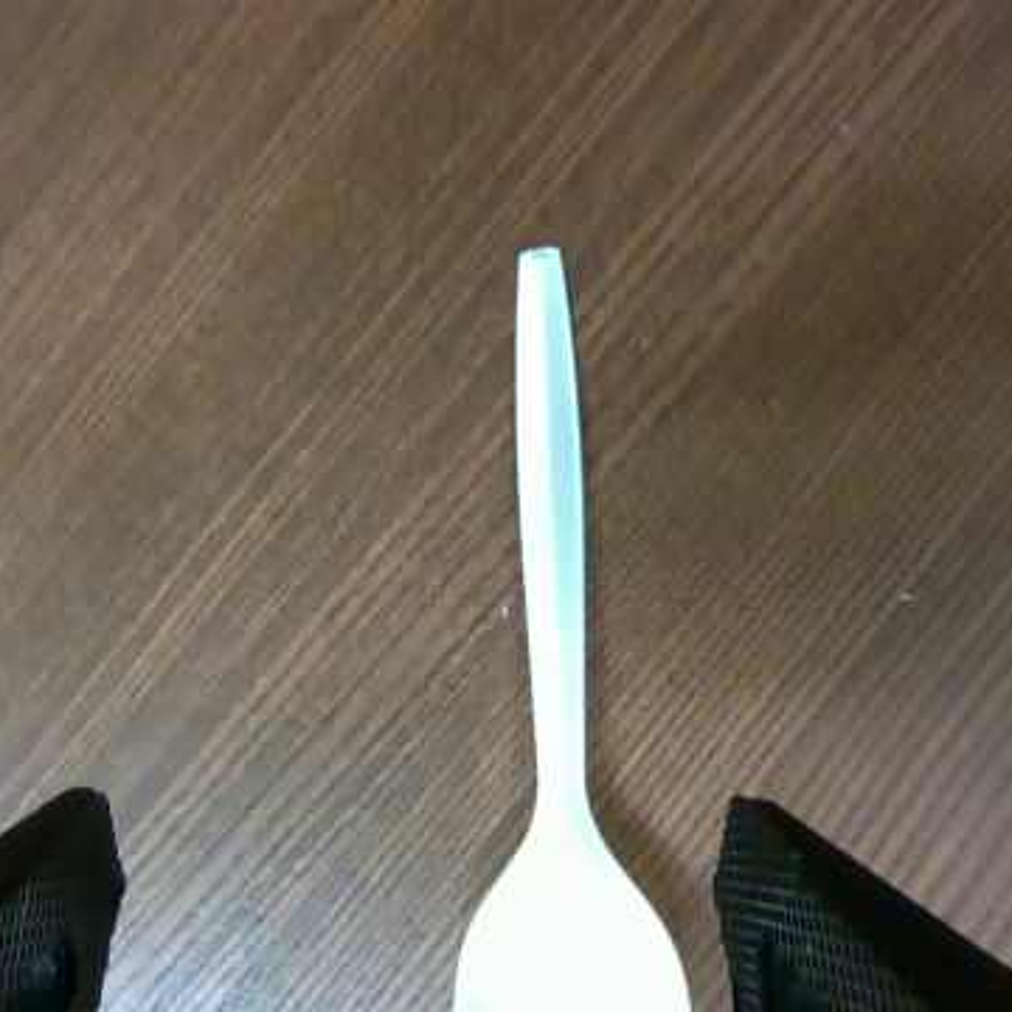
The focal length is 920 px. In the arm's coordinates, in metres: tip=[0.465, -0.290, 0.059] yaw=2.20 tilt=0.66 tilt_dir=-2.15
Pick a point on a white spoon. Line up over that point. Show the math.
White spoon: at (566, 945)
Going straight down, the gripper lands at: (523, 771)
Gap right in the picture ≈ 0.008 m
Gap up in the picture ≈ -0.027 m
Picture right, in the arm's axes = (cos(yaw), sin(yaw)) = (cos(2.20), sin(2.20)) = (-0.589, 0.808)
Picture up, in the arm's axes = (-sin(yaw), cos(yaw)) = (-0.808, -0.589)
Move = gap right × picture right + gap up × picture up = 0.008 × (-0.589, 0.808) + (-0.027) × (-0.808, -0.589) = (0.017, 0.022) m
Target = tip + move = (0.465, -0.290) + (0.017, 0.022) = (0.482, -0.268) m
Distance to move = √(0.017² + 0.022²) = 0.028 m
Lined up to begin with (within 0.02 m)? 0.028 ≥ 0.02, so no
